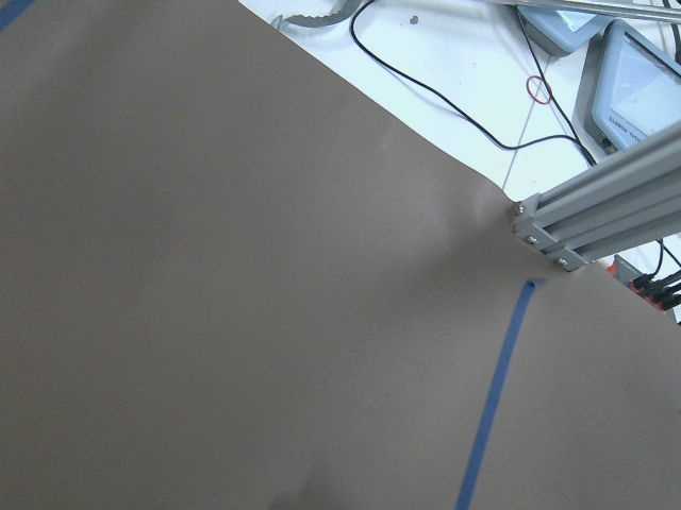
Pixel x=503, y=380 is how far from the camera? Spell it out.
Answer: Thirty-seven centimetres
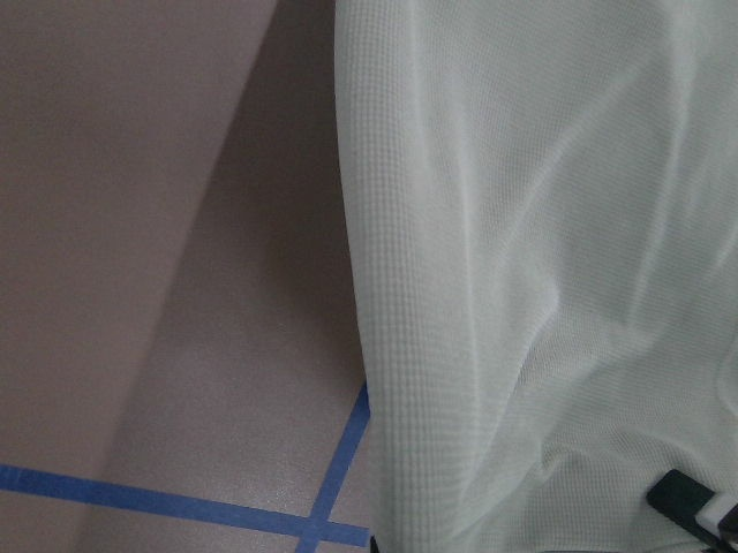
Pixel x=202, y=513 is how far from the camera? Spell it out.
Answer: Twenty-three centimetres
